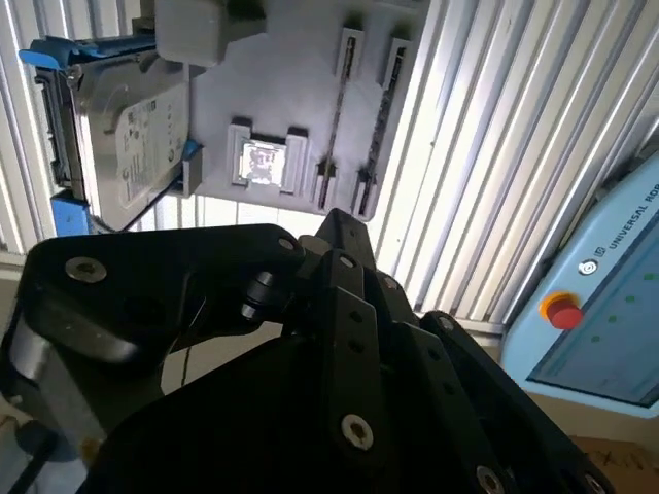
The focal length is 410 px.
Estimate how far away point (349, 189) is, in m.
0.362
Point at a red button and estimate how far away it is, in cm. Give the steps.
Position in the image: (561, 309)
Edge pixels: (551, 302), (574, 326)
Span in the image = sqrt((574 - 551)^2 + (326 - 302)^2) = 33 px
Real span: about 3.0 cm
Distance = focal length * real span / span in the image = 410 * 3.0 / 33 = 37.3 cm
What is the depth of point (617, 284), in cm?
38.9
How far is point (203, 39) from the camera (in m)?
0.183
